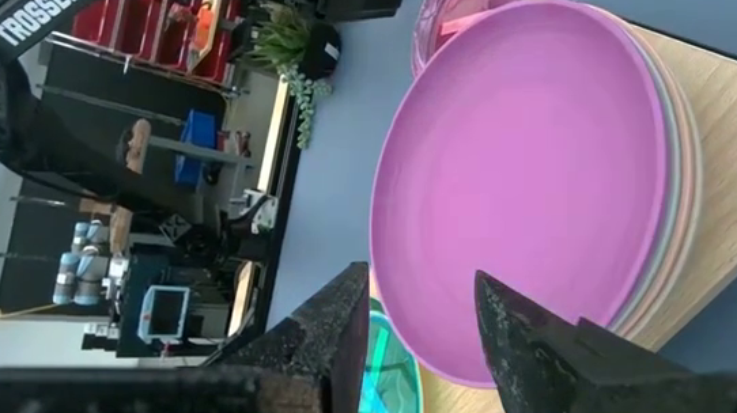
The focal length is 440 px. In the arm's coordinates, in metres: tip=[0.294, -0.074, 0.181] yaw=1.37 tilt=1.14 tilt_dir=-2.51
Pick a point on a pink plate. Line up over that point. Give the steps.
Pink plate: pixel (521, 181)
Going straight down, the gripper lands at: (633, 295)
Error right in the image ≈ -0.058 m
Error up in the image ≈ 0.065 m
Image right, in the arm's axes = (cos(yaw), sin(yaw)) = (cos(1.37), sin(1.37)) = (0.199, 0.980)
Image up, in the arm's axes = (-sin(yaw), cos(yaw)) = (-0.980, 0.199)
Move = error right * image right + error up * image up = -0.058 * (0.199, 0.980) + 0.065 * (-0.980, 0.199) = (-0.075, -0.044) m
Goal = tip + move = (0.294, -0.074) + (-0.075, -0.044) = (0.219, -0.118) m
Distance to move = sqrt((-0.075)^2 + (-0.044)^2) = 0.087 m
Lined up to begin with (within 0.02 m)? 0.087 >= 0.02, so no
